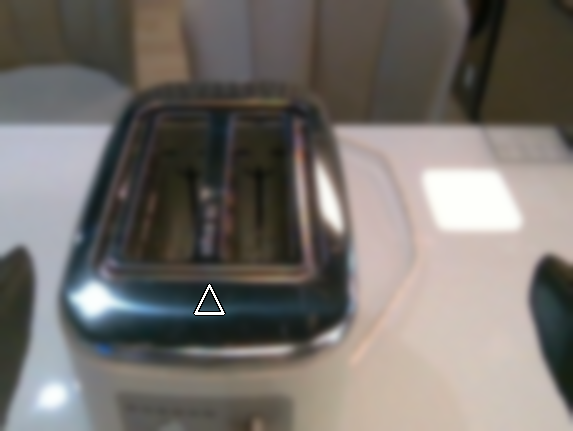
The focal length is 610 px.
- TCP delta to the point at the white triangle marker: 0.019 m to the left, 0.140 m down and 0.133 m forward
